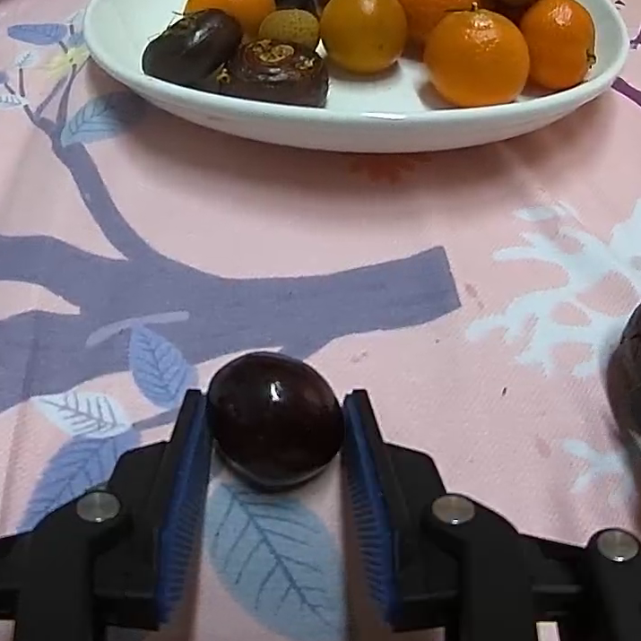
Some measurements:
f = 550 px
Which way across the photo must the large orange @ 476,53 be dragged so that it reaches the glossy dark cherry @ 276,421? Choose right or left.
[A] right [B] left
[B] left
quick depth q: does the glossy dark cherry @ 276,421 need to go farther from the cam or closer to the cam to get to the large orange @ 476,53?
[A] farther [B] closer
[A] farther
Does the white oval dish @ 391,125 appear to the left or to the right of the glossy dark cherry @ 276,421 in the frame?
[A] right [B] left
[A] right
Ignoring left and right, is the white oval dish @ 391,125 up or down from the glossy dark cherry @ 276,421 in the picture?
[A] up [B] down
[A] up
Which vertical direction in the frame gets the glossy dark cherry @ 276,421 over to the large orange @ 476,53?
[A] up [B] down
[A] up
